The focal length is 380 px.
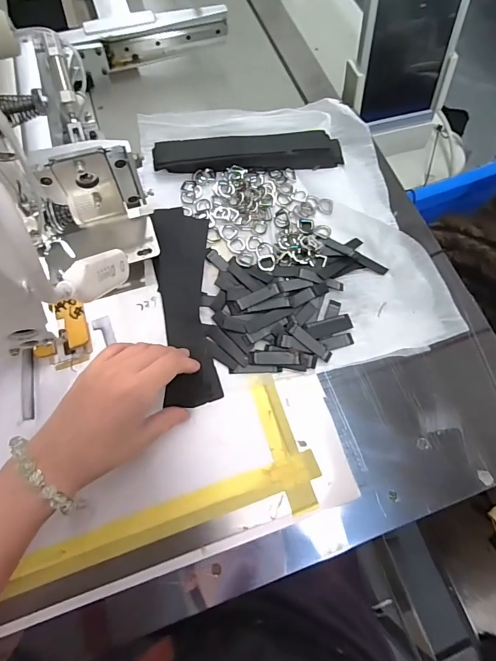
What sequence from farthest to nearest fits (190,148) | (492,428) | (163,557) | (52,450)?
(190,148)
(492,428)
(163,557)
(52,450)

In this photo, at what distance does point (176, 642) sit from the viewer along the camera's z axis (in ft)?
1.262

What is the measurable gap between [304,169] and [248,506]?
0.360 m

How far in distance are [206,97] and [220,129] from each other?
3.69 inches

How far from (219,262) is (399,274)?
7.34 inches

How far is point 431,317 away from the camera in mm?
381

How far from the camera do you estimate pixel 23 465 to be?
0.254 meters

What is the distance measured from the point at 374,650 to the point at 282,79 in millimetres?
689

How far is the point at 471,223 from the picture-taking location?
0.500 metres

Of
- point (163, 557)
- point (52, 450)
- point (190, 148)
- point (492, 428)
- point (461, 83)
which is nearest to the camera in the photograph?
point (52, 450)

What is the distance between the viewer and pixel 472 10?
151.6 cm

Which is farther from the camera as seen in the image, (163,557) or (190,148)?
(190,148)

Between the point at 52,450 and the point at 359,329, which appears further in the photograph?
the point at 359,329

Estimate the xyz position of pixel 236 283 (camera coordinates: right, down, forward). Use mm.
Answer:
(-13, -50, 388)

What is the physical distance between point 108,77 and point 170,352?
0.408 meters

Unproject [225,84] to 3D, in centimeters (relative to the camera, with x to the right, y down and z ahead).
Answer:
(-3.1, -33.8, 48.8)

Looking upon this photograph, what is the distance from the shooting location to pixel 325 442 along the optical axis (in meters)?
0.358

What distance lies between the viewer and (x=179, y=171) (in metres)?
0.425

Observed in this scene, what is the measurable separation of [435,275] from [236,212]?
0.217 m

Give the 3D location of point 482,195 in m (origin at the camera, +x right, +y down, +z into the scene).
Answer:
(0.339, -0.197, 0.545)

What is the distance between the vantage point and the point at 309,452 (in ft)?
1.166

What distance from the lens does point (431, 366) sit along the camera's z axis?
385 mm

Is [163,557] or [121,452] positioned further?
[163,557]
